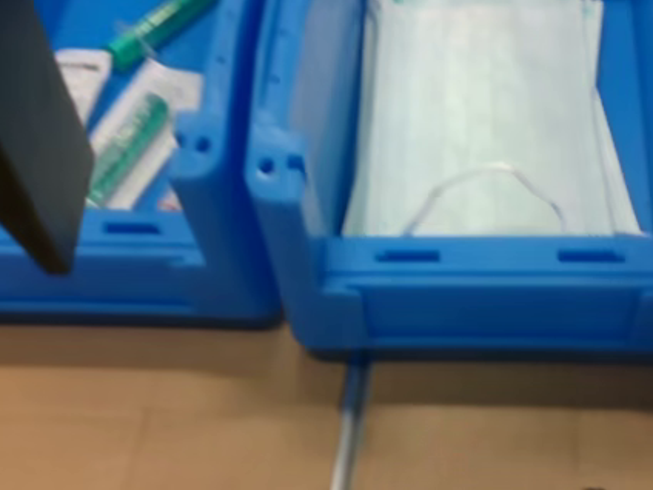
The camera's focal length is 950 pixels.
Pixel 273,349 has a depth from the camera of 373 millimetres.
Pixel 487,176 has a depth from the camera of 384 millimetres.
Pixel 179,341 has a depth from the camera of 382 millimetres.
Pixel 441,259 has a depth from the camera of 313 millimetres.
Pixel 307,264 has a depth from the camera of 303 millimetres.
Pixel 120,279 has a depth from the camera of 356 millimetres.
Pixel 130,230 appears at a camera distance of 347 millimetres.
